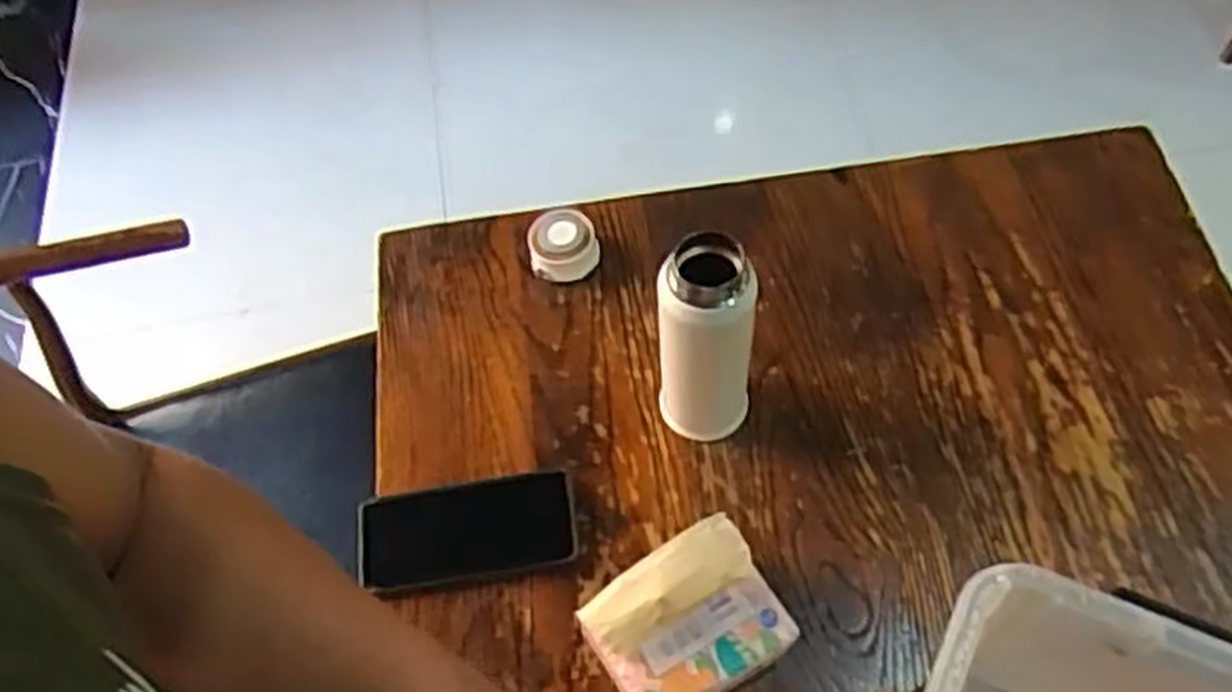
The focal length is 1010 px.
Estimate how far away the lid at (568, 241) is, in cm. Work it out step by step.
Opposite edges: (563, 208), (563, 283)
Actual span across the line of sight ≈ 6.4 cm
Span in pixels = 283 - 208 = 75 px
Distance from the camera = focal length × actual span / span in pixels = 1010 × 6.4 / 75 = 86.2 cm
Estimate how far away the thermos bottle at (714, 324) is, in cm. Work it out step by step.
Opposite edges: (707, 231), (707, 442)
Actual span across the line of sight ≈ 15.0 cm
Span in pixels = 442 - 231 = 211 px
Distance from the camera = focal length × actual span / span in pixels = 1010 × 15.0 / 211 = 71.8 cm
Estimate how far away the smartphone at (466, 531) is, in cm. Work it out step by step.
Opposite edges: (357, 549), (573, 515)
Actual span across the line of sight ≈ 16.3 cm
Span in pixels = √((573 - 357)² + (549 - 515)²) = 219 px
Distance from the camera = focal length × actual span / span in pixels = 1010 × 16.3 / 219 = 75.2 cm
